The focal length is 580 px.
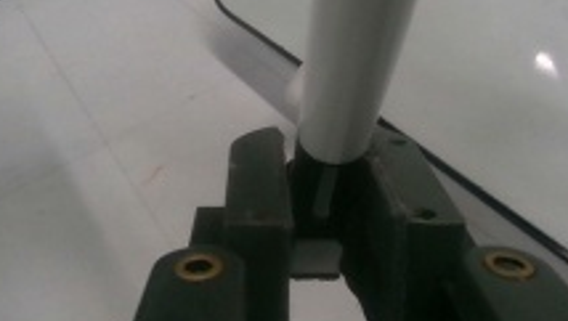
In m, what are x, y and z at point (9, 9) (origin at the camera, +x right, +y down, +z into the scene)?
(-0.212, -0.117, 0.434)

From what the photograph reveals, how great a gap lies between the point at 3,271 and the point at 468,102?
0.633ft

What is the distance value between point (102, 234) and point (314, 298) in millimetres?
98

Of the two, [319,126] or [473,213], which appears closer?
[319,126]

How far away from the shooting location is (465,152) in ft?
0.599

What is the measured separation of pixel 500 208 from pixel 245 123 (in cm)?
13.7

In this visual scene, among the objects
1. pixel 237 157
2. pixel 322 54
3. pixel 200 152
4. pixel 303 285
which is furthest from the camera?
pixel 200 152

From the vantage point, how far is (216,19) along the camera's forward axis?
359 millimetres

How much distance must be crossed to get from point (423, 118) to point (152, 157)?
0.133 meters

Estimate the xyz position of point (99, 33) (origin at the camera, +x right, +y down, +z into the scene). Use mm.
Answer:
(-123, -85, 379)

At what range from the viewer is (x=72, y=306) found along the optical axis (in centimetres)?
21.6

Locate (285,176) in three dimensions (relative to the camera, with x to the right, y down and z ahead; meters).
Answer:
(0.000, 0.003, 0.093)

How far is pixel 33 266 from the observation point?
235 mm

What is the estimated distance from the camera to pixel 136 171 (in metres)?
0.266

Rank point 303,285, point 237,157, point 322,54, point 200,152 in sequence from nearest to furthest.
point 322,54
point 237,157
point 303,285
point 200,152

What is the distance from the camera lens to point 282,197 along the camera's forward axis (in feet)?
0.279

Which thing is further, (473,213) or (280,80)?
(280,80)

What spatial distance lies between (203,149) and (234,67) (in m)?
0.067

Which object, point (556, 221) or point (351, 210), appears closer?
point (351, 210)

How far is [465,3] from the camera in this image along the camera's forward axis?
0.195 metres

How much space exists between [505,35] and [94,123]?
209 millimetres

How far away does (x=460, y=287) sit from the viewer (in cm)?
7.4

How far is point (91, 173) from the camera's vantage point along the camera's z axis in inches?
10.69
